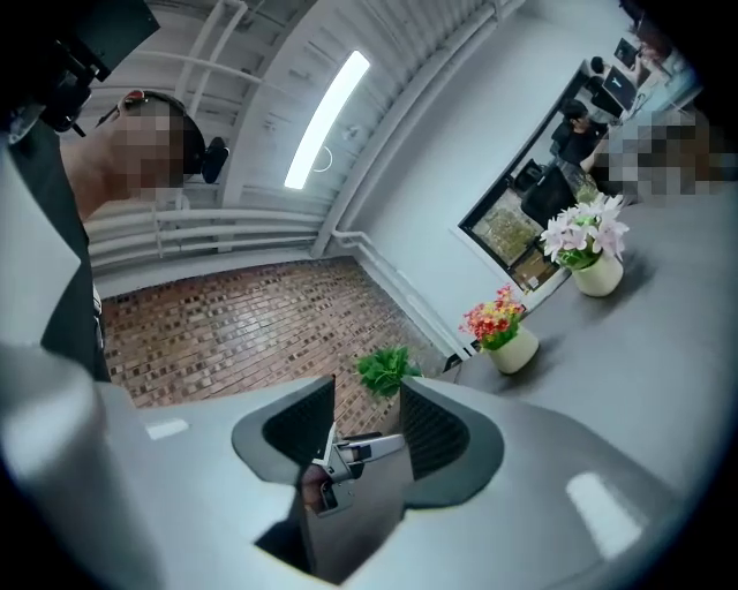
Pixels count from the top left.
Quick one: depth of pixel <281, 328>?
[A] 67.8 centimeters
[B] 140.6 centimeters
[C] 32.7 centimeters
B
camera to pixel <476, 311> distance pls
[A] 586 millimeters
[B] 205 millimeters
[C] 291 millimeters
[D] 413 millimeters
D
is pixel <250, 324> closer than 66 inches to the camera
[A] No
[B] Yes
B
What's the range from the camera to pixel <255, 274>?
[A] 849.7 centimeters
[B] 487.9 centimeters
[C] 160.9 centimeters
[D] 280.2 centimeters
C
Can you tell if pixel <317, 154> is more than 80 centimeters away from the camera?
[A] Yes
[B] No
A
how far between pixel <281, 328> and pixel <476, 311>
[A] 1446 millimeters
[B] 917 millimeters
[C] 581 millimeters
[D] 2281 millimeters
A
